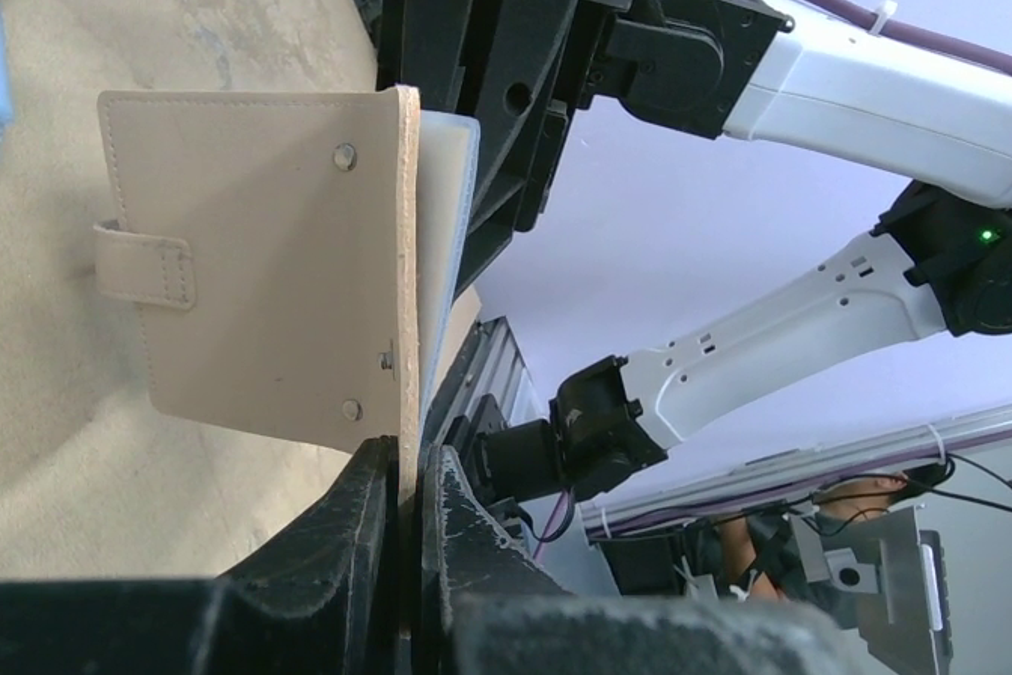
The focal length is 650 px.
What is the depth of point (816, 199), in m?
0.692
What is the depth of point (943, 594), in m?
0.635
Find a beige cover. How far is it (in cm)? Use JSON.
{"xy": [250, 253], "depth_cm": 18.5}
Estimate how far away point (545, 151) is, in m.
0.237
